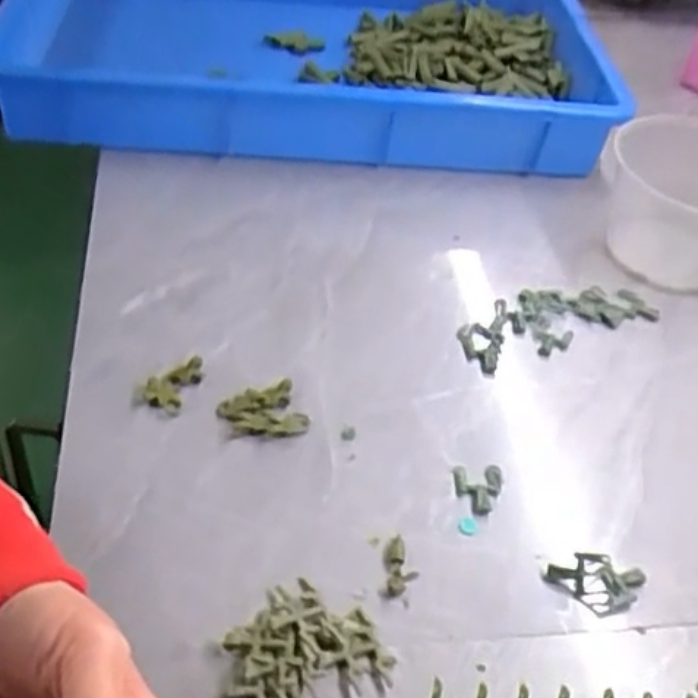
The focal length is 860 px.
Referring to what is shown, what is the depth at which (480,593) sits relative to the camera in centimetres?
48.3

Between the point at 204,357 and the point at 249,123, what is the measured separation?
0.828ft

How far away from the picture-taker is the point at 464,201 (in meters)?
0.767

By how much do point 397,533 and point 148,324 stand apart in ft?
0.767

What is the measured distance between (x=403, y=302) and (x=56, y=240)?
137.7 cm

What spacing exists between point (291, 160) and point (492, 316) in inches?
9.92

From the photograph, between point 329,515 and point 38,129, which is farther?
point 38,129

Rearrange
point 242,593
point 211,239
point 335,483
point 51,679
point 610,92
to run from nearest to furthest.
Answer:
1. point 51,679
2. point 242,593
3. point 335,483
4. point 211,239
5. point 610,92

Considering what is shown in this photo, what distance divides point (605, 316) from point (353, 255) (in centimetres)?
20.0

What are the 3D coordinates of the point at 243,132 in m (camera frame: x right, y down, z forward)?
(-0.092, -0.189, 0.746)

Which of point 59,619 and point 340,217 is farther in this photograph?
point 340,217

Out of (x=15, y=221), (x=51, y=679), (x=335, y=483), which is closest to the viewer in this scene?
(x=51, y=679)

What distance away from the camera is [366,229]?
2.356ft

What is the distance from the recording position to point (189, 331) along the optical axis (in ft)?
1.978

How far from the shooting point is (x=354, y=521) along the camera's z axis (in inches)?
19.82

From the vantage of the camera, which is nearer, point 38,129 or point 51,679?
point 51,679

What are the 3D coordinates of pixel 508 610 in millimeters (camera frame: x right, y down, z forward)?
(87, 143, 475)

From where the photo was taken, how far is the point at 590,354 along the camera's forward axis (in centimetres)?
63.0

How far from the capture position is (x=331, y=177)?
2.494 ft

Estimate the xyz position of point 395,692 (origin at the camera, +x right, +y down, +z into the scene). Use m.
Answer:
(0.023, 0.171, 0.432)

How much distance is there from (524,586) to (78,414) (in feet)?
0.951

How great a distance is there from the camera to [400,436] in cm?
54.8

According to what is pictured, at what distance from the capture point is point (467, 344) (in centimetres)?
62.1
